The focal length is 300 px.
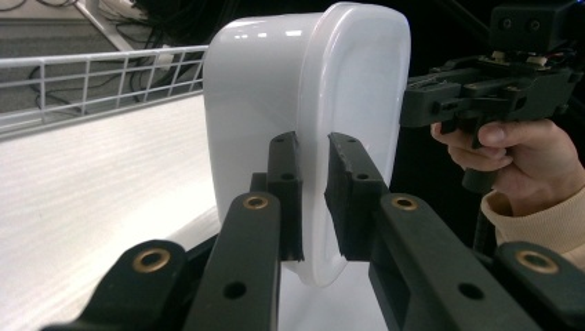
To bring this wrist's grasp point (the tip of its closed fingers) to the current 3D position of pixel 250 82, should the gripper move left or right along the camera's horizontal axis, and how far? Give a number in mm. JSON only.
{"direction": "left", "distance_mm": 25}

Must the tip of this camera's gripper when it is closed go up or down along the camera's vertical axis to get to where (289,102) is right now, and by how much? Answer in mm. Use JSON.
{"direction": "up", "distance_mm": 23}

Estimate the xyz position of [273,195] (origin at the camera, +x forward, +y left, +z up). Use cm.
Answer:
(8.3, 0.5, -0.8)

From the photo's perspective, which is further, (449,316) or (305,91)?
(305,91)

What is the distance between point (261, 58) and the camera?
138 millimetres

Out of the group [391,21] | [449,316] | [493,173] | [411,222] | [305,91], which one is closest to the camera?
[449,316]

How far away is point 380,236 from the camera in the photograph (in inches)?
3.06

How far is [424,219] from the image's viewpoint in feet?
0.226

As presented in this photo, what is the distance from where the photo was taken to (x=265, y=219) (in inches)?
2.69

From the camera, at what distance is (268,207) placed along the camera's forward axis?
7.3 centimetres

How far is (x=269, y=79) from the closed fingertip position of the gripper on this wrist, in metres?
0.047

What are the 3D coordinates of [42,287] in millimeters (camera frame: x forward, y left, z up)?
(287, 242, -118)

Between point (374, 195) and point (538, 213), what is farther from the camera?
point (538, 213)

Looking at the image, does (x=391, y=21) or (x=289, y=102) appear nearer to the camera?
(x=289, y=102)

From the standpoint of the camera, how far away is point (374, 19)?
0.147 meters

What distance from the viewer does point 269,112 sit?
0.140 metres

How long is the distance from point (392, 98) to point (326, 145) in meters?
0.102

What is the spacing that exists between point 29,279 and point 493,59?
45.0cm

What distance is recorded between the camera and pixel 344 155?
9.6cm

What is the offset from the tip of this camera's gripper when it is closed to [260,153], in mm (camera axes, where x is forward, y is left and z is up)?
(52, 22, 2)

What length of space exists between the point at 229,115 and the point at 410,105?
122 millimetres

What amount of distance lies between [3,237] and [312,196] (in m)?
0.343

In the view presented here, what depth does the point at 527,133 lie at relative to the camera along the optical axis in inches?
8.41

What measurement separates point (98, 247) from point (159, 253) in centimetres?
33.4

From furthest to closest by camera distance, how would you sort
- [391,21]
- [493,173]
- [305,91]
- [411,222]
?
[493,173] → [391,21] → [305,91] → [411,222]

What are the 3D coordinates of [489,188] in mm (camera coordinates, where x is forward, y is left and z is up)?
(262, -173, -20)

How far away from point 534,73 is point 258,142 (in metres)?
0.191
